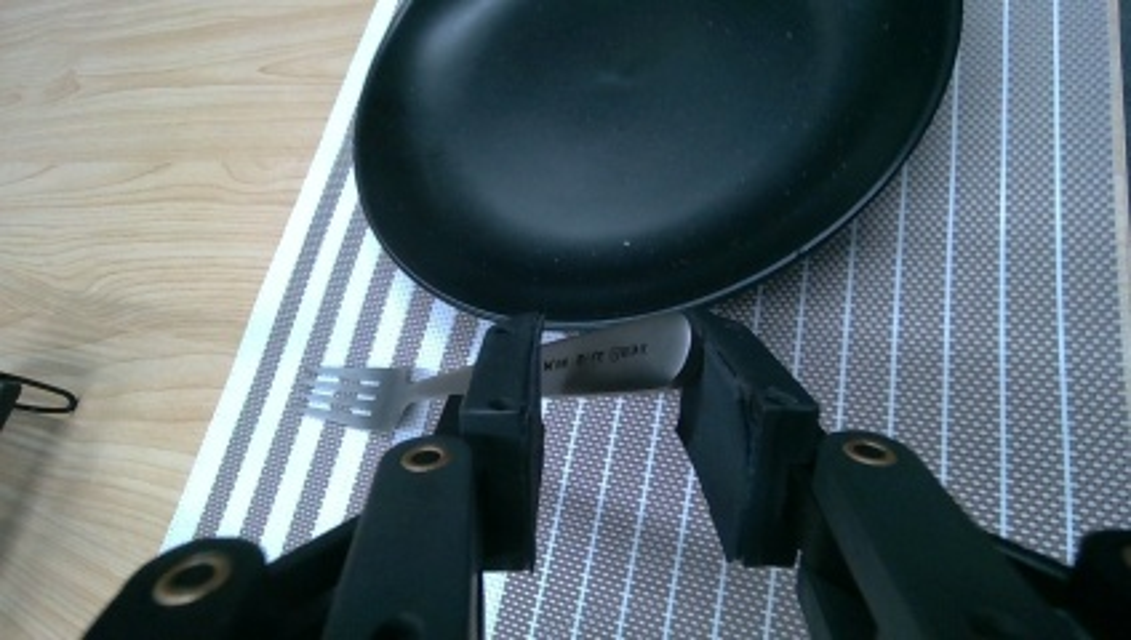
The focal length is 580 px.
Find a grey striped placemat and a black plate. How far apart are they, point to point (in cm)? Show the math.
Grey striped placemat: pixel (945, 324), depth ≈ 16.1 cm
Black plate: pixel (617, 148), depth ≈ 21.0 cm
Offset in the image plane ≈ 10.8 cm
Depth offset = 21.0 - 16.1 = 4.9 cm
Distance = sqrt(offset in the image plane^2 + depth offset^2) = sqrt(10.8^2 + 4.9^2) = 11.9 cm
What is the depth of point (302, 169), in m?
0.279
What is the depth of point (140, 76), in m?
0.365
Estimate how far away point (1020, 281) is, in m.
0.158
